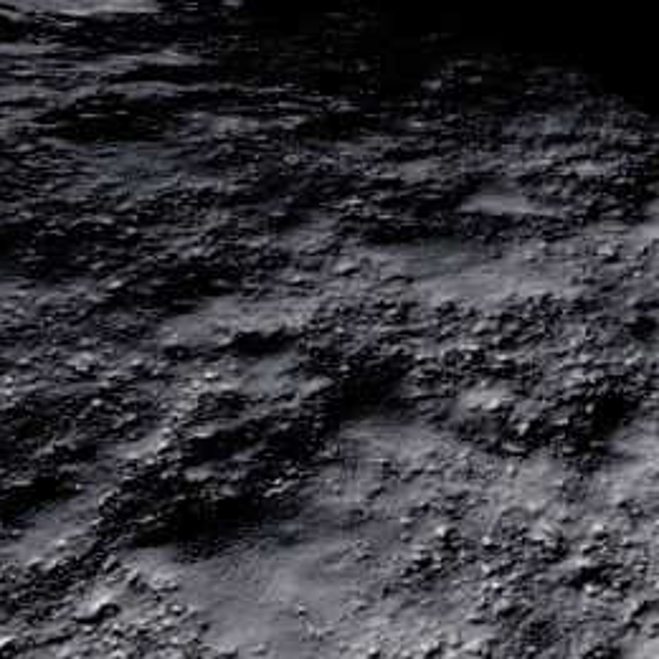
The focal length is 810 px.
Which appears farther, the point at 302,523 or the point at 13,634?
the point at 302,523

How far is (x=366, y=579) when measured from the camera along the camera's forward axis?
6.19m

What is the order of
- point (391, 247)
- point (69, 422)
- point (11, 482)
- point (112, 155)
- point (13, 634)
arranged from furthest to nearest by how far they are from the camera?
point (112, 155) > point (391, 247) > point (69, 422) > point (11, 482) > point (13, 634)

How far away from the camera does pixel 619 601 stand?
20.1 ft

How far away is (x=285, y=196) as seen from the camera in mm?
9825

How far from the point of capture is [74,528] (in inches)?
253

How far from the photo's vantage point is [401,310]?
8.40 metres

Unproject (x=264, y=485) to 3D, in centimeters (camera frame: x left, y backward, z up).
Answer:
(45, -676, -112)

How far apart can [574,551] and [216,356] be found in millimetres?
3493

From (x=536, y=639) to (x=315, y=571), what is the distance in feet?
5.14

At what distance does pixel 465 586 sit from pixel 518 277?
3776mm

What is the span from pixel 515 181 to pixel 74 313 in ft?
18.8

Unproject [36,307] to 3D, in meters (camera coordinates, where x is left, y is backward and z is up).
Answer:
(2.66, -7.99, 0.29)

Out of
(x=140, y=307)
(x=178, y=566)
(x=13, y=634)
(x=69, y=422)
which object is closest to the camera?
(x=13, y=634)

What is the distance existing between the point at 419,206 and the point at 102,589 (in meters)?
5.60

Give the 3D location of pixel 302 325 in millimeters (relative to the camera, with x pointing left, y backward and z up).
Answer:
(224, -8170, 103)

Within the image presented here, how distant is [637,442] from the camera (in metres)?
7.22

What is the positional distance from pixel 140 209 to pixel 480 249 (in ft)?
12.7

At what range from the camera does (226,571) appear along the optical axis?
20.4 ft

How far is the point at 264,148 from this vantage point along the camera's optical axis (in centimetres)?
1057

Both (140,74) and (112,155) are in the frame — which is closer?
(112,155)

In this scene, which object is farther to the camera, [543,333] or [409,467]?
[543,333]

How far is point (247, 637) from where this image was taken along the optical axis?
586 cm
